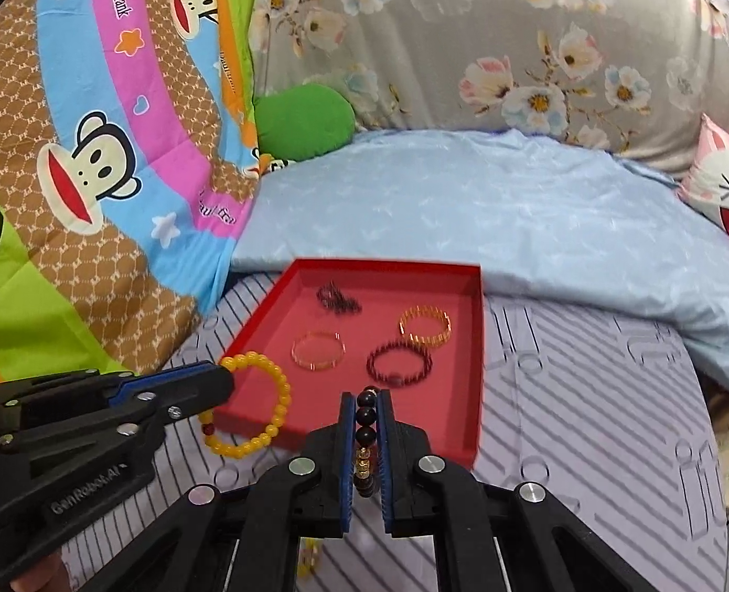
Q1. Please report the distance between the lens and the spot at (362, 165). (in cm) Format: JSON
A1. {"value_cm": 78.2}

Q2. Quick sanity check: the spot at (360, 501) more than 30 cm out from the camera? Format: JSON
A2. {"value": false}

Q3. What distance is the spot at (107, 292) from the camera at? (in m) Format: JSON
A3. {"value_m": 0.335}

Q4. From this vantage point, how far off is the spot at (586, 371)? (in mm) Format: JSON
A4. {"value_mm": 273}

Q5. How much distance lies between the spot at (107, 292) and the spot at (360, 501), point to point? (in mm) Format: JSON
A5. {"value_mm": 399}

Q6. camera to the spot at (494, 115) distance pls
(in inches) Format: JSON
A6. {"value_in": 35.1}

